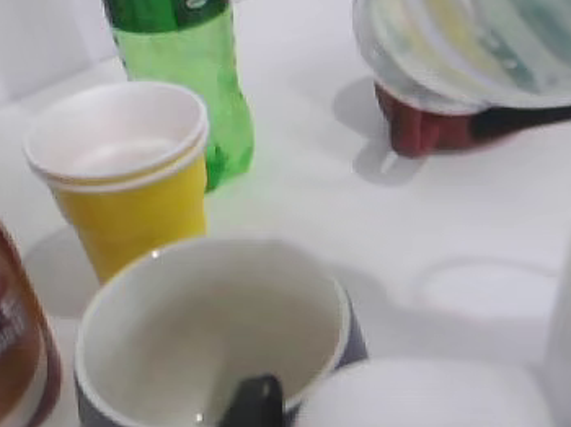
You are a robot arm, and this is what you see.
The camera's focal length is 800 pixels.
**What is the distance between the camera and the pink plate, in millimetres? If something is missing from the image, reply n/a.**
n/a

**how much deeper in the frame is the point at (330,88) than the point at (180,211)
Give it in millimetres.**
185

**Give a pixel on the green soda bottle, and its distance along the optical axis in millimetres. If something is missing from the image, reply n/a.**
(160,7), 365 mm

**Is a grey mug in the frame?**
Yes

**Quick one: depth of the point at (438,214), in millimetres?**
387

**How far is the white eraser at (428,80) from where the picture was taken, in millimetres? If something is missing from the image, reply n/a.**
n/a

